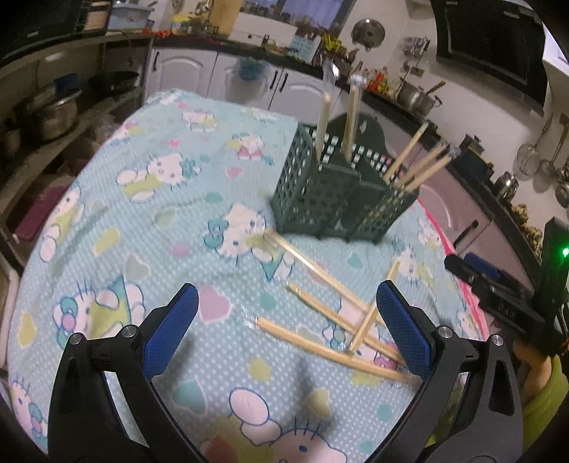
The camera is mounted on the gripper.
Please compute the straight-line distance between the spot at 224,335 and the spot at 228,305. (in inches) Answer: 1.1 inches.
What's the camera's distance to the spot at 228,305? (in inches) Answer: 7.2 inches.
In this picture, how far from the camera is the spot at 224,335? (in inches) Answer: 6.4 inches.
